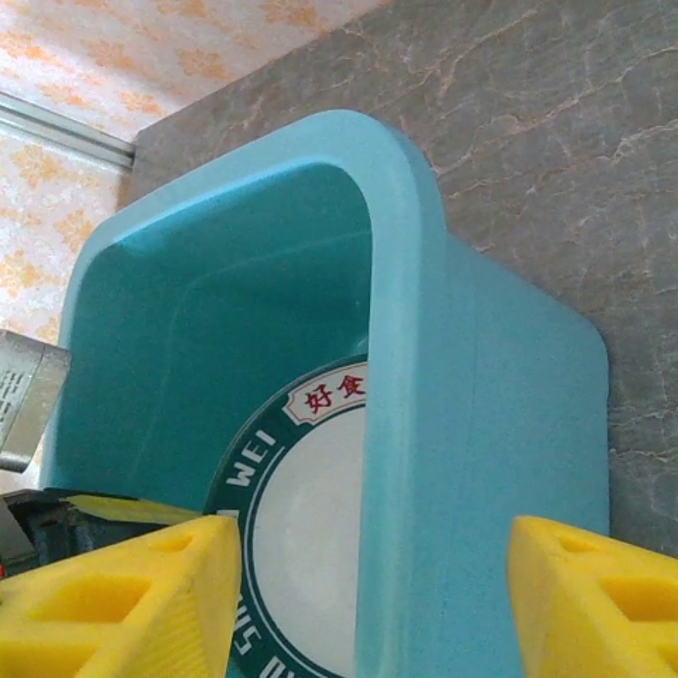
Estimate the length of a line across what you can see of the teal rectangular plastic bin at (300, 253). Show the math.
True span ≈ 24.0 cm
Edges: (96, 230), (571, 523)
Span in the image = √((571 − 96)² + (523 − 230)²) = 558 px
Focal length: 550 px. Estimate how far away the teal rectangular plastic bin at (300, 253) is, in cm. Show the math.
Distance = focal length × true span ÷ span in the image = 550 × 24.0 ÷ 558 = 23.7 cm
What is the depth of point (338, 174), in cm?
15.6
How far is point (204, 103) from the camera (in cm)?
60.5
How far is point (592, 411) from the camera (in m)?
0.244
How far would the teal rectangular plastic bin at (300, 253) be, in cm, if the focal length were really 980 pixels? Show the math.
Distance = focal length × true span ÷ span in the image = 980 × 24.0 ÷ 558 = 42.2 cm
